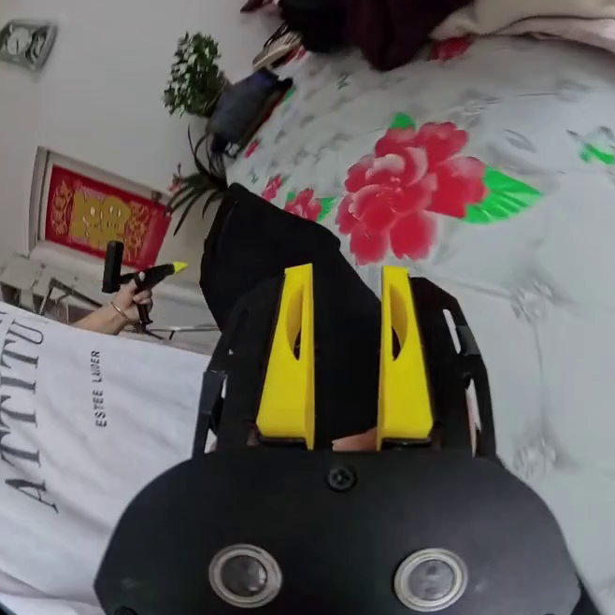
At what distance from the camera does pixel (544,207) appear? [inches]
7.1in
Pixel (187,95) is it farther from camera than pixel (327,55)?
yes
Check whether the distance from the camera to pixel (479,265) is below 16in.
yes
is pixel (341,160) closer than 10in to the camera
no
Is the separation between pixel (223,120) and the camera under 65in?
yes
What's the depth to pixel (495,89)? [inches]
8.6in
